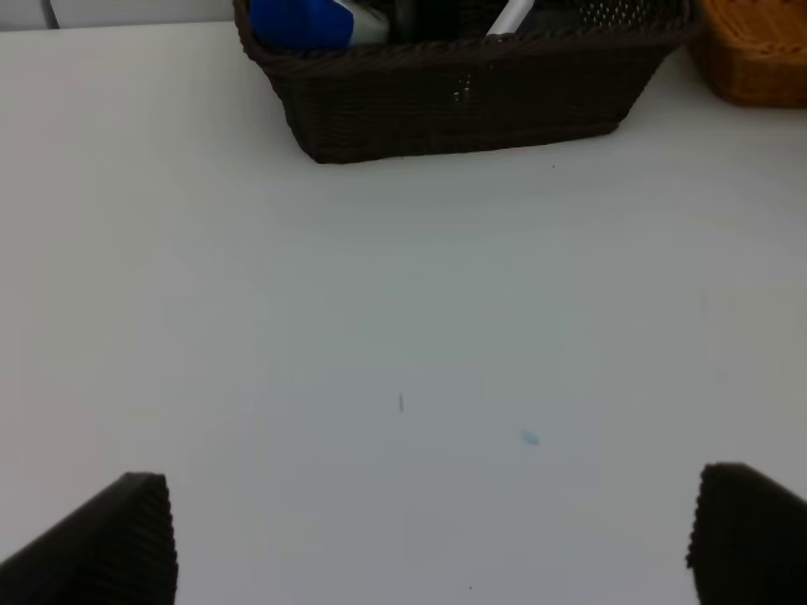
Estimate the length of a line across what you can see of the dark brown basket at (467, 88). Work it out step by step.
True size ≈ 25.2 cm
Opposite edges: (270, 81), (648, 81)
Size in pixels = 648 - 270 = 378 px
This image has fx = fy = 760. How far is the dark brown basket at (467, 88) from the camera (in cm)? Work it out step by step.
Depth = focal length × true size / size in pixels = 760 × 25.2 / 378 = 50.7 cm
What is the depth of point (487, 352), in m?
0.44
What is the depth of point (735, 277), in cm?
48.7
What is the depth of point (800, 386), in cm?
43.8
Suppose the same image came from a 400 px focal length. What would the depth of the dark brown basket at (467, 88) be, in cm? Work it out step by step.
Depth = focal length × true size / size in pixels = 400 × 25.2 / 378 = 26.7 cm
